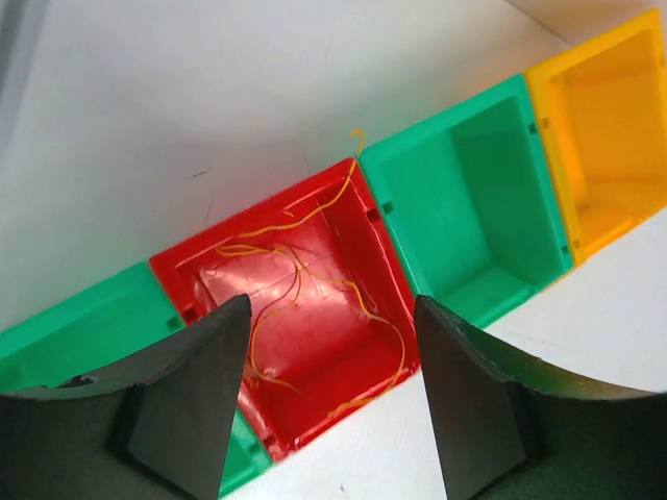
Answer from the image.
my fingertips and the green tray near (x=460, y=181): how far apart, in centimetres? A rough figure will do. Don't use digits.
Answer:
Twenty-two centimetres
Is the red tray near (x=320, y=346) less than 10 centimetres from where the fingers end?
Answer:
No
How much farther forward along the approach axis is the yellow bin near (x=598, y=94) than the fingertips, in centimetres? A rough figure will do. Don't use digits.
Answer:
Twenty-three centimetres
